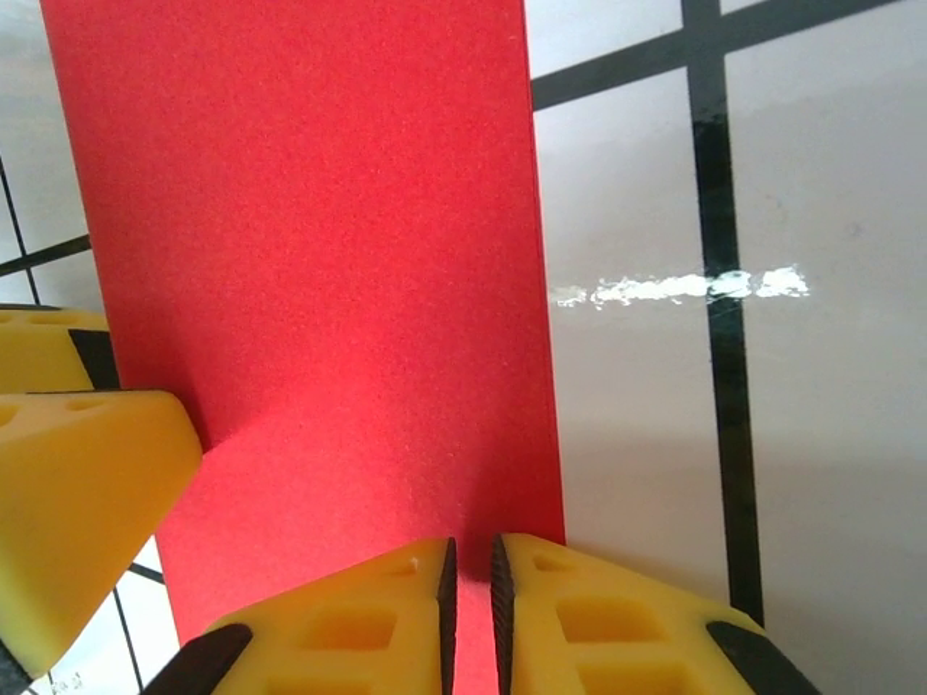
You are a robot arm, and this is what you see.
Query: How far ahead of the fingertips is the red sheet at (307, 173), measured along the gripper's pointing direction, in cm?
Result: 2.3 centimetres
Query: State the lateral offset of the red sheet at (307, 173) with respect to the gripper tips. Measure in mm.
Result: left by 26 millimetres
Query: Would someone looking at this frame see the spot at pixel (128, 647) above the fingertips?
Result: no
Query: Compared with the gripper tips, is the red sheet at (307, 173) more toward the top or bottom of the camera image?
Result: top
